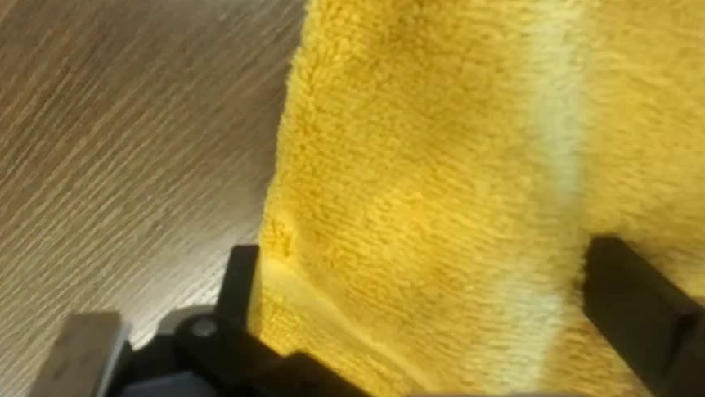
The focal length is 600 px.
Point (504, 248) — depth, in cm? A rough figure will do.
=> 16 cm.
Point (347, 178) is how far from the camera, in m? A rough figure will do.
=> 0.17 m.
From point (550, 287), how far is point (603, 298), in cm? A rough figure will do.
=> 2 cm.
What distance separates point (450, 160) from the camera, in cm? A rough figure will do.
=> 16 cm.
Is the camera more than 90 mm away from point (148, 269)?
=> Yes.
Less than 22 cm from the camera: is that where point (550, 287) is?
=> Yes.
